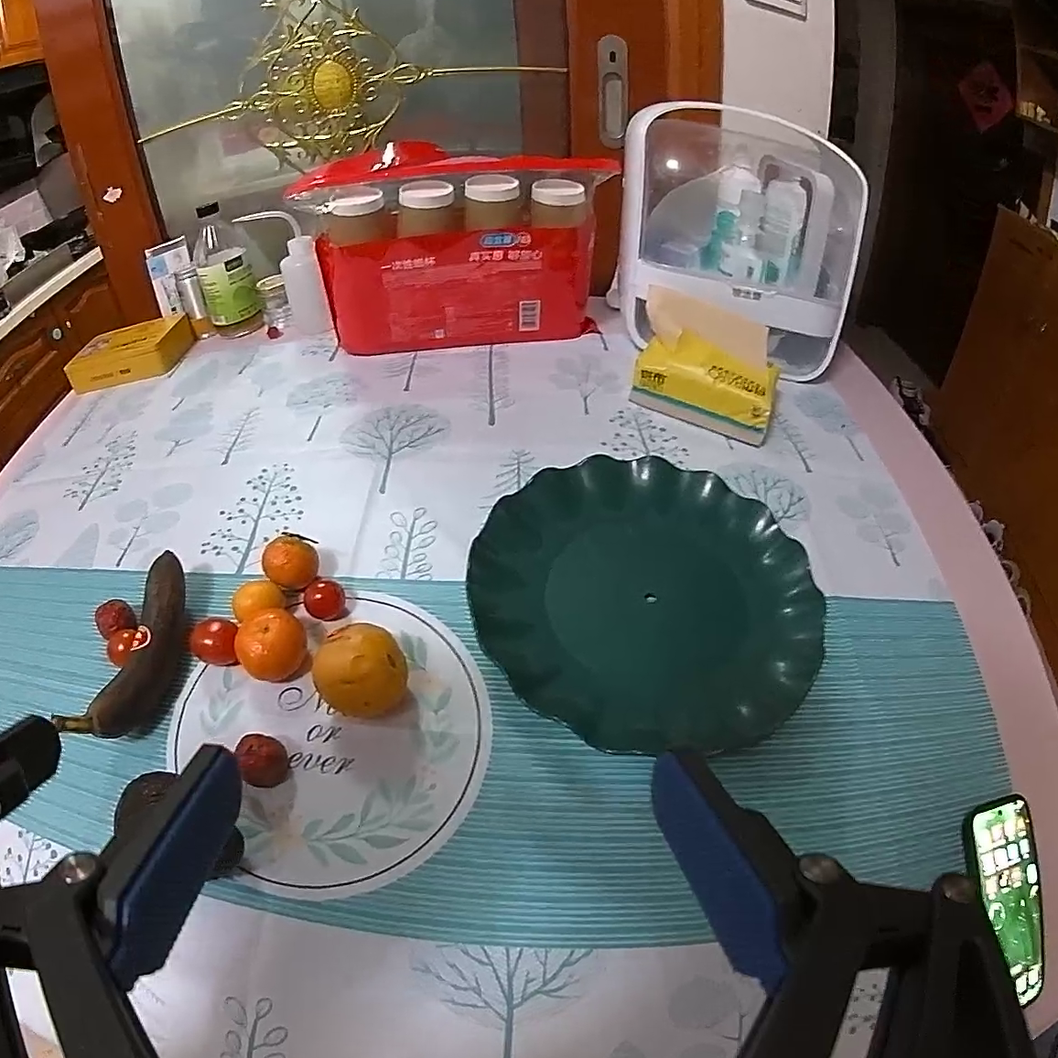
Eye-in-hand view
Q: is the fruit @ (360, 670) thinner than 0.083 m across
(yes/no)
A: Yes
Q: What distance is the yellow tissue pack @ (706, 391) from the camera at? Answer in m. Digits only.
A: 0.435
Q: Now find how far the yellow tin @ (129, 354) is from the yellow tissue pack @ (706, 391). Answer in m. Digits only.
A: 0.685
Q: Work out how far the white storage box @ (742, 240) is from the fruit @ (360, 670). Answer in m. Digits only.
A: 0.544
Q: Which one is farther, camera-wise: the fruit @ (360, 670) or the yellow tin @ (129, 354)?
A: yellow tin
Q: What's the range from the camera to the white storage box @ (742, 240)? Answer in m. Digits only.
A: 0.423
